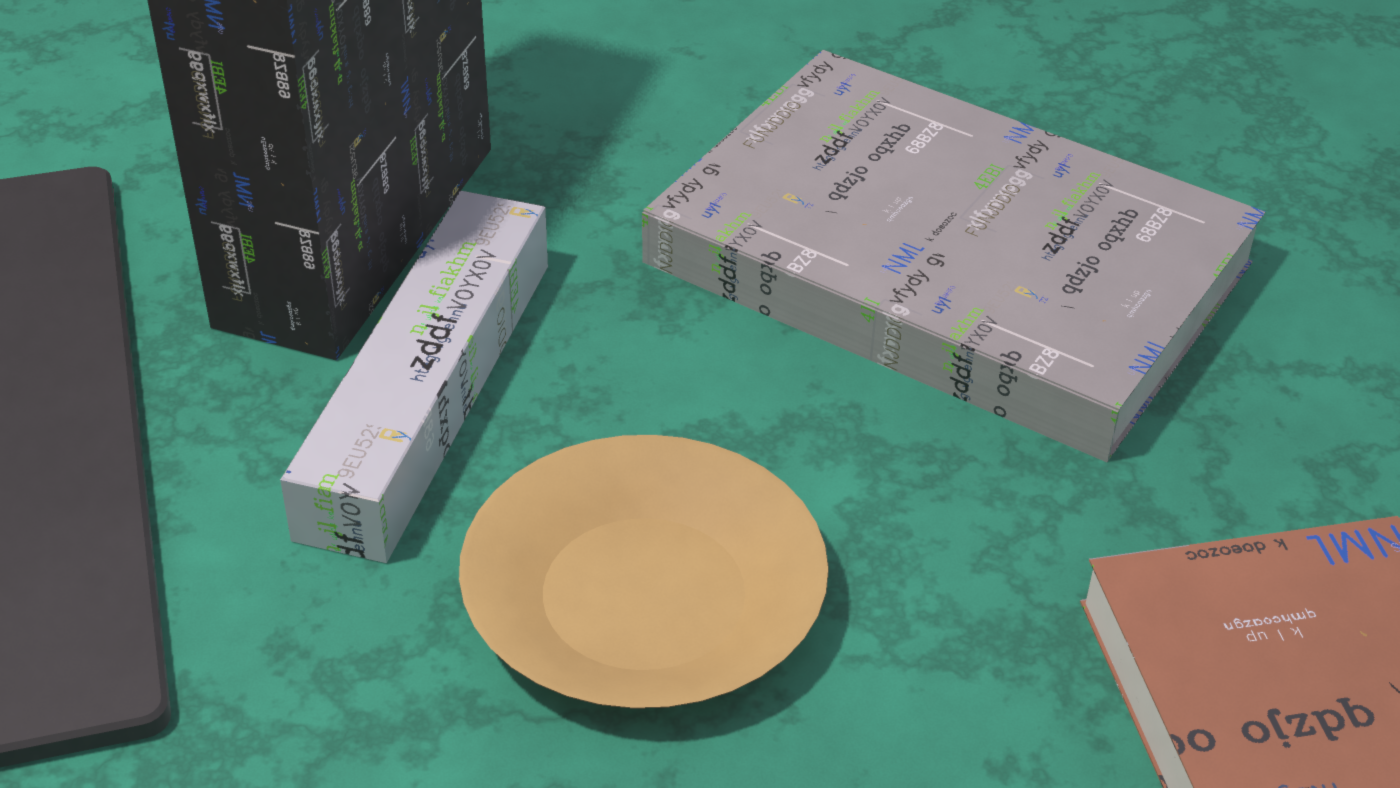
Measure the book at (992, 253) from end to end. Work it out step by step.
Physical size ≈ 24.0 cm
Edge pixels: (724, 138), (1194, 340)
Size in the image = √((1194 - 724)² + (340 - 138)²) = 512 px
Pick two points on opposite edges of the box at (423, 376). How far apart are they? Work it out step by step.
Physical size ≈ 5.2 cm
Edge pixels: (364, 345), (472, 403)
Size in the image = √((472 - 364)² + (403 - 345)²) = 123 px
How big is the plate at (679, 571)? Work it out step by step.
Physical size ≈ 14.1 cm
Edge pixels: (460, 571), (827, 571)
Size in the image = 827 - 460 = 367 px
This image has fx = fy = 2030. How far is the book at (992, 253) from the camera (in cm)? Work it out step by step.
Distance from the camera = focal length × physical size / size in the image = 2030 × 24.0 / 512 = 95.2 cm
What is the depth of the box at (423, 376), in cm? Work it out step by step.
Distance from the camera = focal length × physical size / size in the image = 2030 × 5.2 / 123 = 85.8 cm
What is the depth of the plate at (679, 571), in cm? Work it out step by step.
Distance from the camera = focal length × physical size / size in the image = 2030 × 14.1 / 367 = 78.0 cm
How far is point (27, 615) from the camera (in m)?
0.768
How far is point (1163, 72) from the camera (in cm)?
107.4
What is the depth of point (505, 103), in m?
1.043
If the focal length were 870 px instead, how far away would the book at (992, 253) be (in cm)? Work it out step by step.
Distance from the camera = focal length × physical size / size in the image = 870 × 24.0 / 512 = 40.8 cm
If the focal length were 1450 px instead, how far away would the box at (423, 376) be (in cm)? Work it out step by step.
Distance from the camera = focal length × physical size / size in the image = 1450 × 5.2 / 123 = 61.3 cm
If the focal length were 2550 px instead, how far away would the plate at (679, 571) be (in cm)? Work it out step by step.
Distance from the camera = focal length × physical size / size in the image = 2550 × 14.1 / 367 = 98.0 cm
